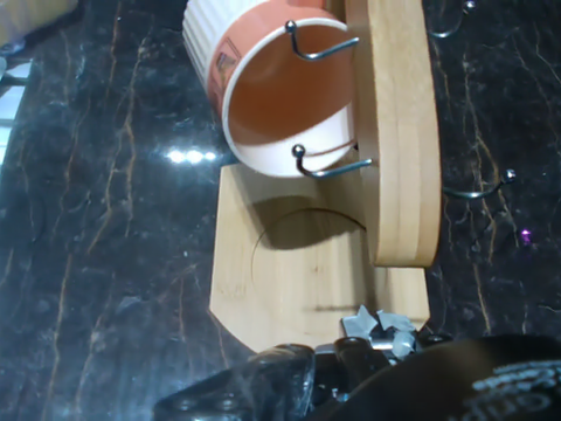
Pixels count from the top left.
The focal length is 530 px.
The distance separating the cup rack at (x=402, y=139) and the spot at pixel (x=182, y=235) is roughly 9.7 in.
Between the spot at pixel (x=516, y=229) and the cup rack at (x=402, y=139), the one more in the foreground is the cup rack at (x=402, y=139).
Weighing the spot at pixel (x=18, y=98) against the spot at pixel (x=434, y=218) for camera distance, the nearer is the spot at pixel (x=434, y=218).
Judging by eye, the spot at pixel (x=16, y=116) is 16.9 in from the camera.
The distance from the camera to the spot at pixel (x=182, y=235) is 15.3 in.
The camera sees the spot at pixel (x=388, y=28) at a depth of 7.4 in.
distance from the spot at pixel (x=434, y=218) to the spot at pixel (x=480, y=282) is roughly 9.5 in
